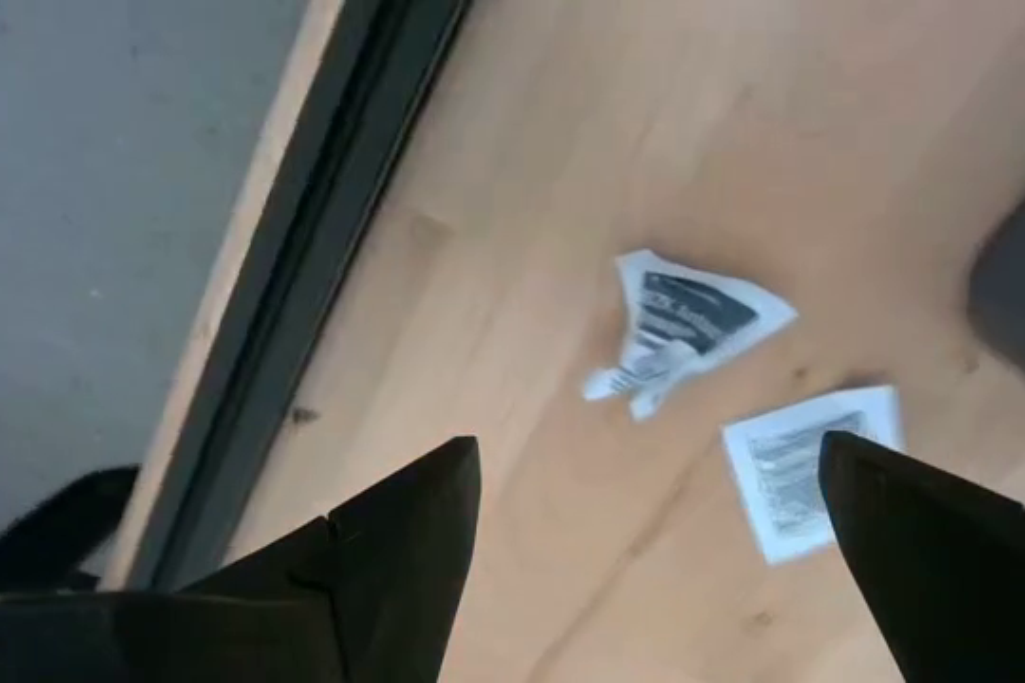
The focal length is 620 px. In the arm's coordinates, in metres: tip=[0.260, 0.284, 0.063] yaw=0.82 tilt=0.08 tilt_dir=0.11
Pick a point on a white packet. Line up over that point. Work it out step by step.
White packet: pixel (701, 313)
Spot straight below the gripper: (614, 328)
Error right in the image ~ 0.023 m
Error up in the image ~ 0.006 m
Image right, in the arm's axes = (cos(yaw), sin(yaw)) = (cos(0.82), sin(0.82)) = (0.682, 0.731)
Image up, in the arm's axes = (-sin(yaw), cos(yaw)) = (-0.731, 0.682)
Move = error right * image right + error up * image up = 0.023 * (0.682, 0.731) + 0.006 * (-0.731, 0.682) = (0.011, 0.021) m
Target = tip + move = (0.260, 0.284) + (0.011, 0.021) = (0.271, 0.305) m
Length of the move = sqrt(0.011**2 + 0.021**2) = 0.024 m
Lined up to begin with (within 0.02 m)? 0.024 >= 0.02, so no
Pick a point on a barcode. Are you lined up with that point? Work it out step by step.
Barcode: pixel (784, 454)
Spot straight below the gripper: (614, 328)
Error right in the image ~ 0.052 m
Error up in the image ~ -0.041 m
Image right, in the arm's axes = (cos(yaw), sin(yaw)) = (cos(0.82), sin(0.82)) = (0.682, 0.731)
Image up, in the arm's axes = (-sin(yaw), cos(yaw)) = (-0.731, 0.682)
Move = error right * image right + error up * image up = 0.052 * (0.682, 0.731) + (-0.041) * (-0.731, 0.682) = (0.065, 0.010) m
Target = tip + move = (0.260, 0.284) + (0.065, 0.010) = (0.325, 0.294) m
Length of the move = sqrt(0.065**2 + 0.010**2) = 0.066 m
Lined up (within 0.02 m)? 0.066 >= 0.02, so no
